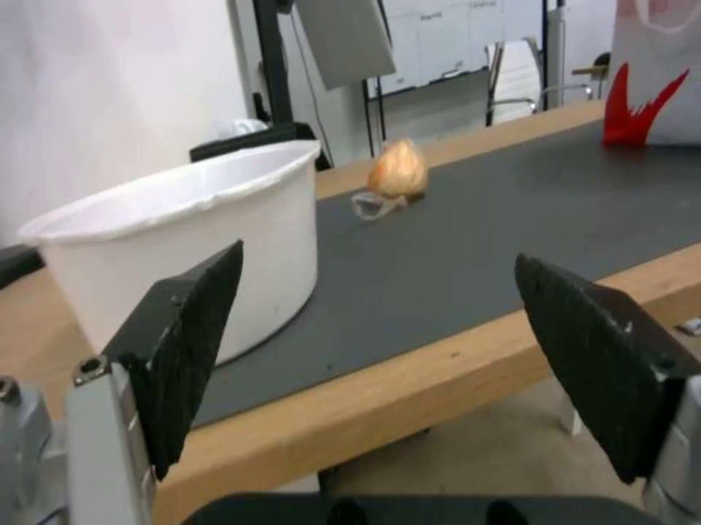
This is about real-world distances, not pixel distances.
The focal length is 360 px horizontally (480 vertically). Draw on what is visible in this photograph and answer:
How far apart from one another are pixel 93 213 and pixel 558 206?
1.514 feet

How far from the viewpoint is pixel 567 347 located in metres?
0.097

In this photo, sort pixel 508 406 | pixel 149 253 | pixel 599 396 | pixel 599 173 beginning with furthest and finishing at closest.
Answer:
pixel 508 406
pixel 599 173
pixel 149 253
pixel 599 396

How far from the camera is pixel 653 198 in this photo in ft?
1.121

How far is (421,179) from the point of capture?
471 mm

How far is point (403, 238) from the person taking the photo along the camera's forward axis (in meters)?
0.382

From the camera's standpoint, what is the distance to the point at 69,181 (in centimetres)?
72.4

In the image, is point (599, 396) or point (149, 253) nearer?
point (599, 396)

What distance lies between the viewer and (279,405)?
0.214m

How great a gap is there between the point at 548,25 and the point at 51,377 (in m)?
3.879

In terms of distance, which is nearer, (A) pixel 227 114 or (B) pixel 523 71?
(A) pixel 227 114

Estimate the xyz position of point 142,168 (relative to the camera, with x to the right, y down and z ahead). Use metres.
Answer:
(-0.440, -0.149, 0.749)

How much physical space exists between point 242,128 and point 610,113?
62.5cm

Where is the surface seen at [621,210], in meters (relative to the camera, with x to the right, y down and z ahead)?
(0.261, -0.037, 0.338)

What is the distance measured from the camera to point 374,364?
22.6cm

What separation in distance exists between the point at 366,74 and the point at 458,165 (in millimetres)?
1451

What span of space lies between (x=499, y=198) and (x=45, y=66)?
0.834 metres

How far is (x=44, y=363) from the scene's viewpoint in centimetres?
31.2

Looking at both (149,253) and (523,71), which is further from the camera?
(523,71)

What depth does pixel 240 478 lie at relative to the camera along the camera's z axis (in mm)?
195

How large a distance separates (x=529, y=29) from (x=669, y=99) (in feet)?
10.551

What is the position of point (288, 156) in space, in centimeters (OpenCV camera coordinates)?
(-6.3, -8.2, 36.5)

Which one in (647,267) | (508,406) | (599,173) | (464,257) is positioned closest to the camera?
(647,267)
